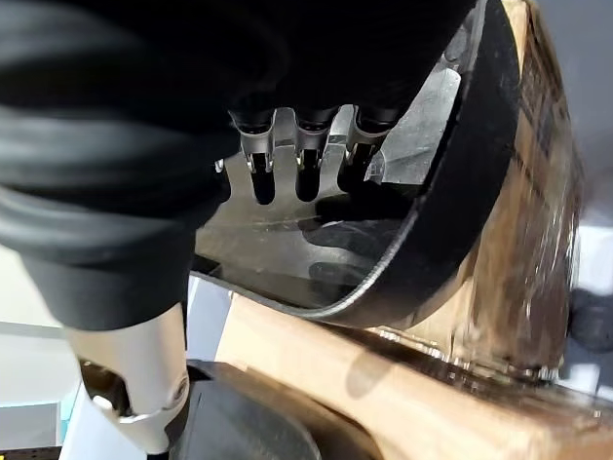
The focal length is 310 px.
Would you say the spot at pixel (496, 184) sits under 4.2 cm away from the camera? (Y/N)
N
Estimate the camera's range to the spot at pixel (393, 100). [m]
0.080 m
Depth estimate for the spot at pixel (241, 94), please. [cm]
5.7 cm
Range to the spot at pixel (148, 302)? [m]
0.064 m
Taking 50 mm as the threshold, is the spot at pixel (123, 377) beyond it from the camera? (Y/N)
Y
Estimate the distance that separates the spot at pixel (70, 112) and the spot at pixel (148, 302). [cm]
3.9 cm
